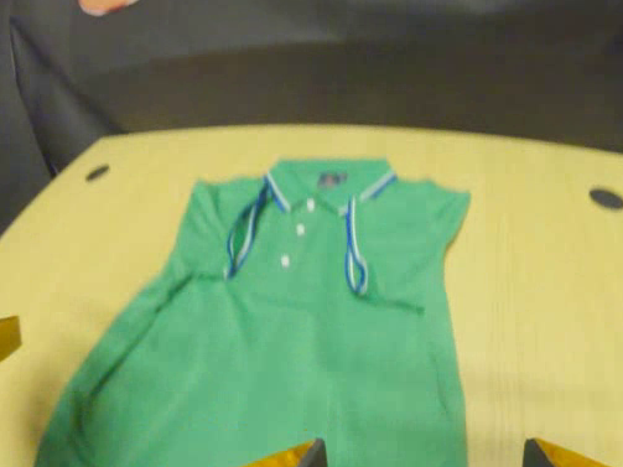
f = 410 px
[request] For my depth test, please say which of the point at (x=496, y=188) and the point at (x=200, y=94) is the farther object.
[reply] the point at (x=200, y=94)
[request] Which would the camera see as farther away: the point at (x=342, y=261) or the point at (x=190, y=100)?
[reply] the point at (x=190, y=100)
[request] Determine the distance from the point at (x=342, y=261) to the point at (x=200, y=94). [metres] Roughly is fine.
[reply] 0.47 m
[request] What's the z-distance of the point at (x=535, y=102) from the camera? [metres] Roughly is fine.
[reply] 0.49 m
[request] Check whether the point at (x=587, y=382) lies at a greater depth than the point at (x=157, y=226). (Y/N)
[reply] N
